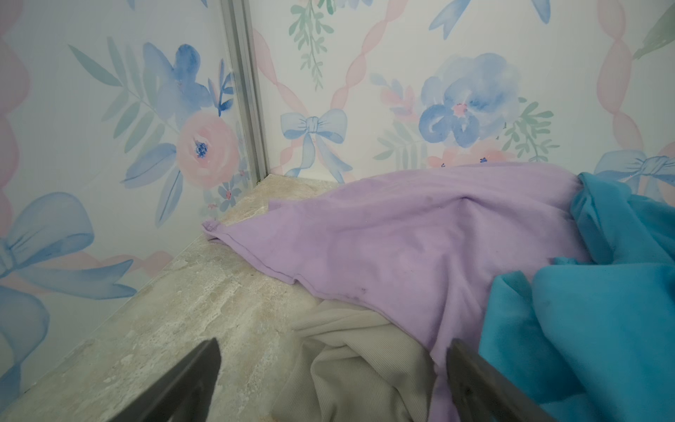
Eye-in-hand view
distance camera pixel x=405, y=206
I need it in centimeters. Leave out the unit.
Answer: 25.0
Is pixel x=105, y=168 at a shallower depth than pixel x=481, y=222?
Answer: No.
hey which is further back, pixel x=410, y=83 or pixel x=106, y=83
Answer: pixel x=410, y=83
Relative to the camera, is pixel x=367, y=377 farther off than pixel x=213, y=72?
Answer: No.
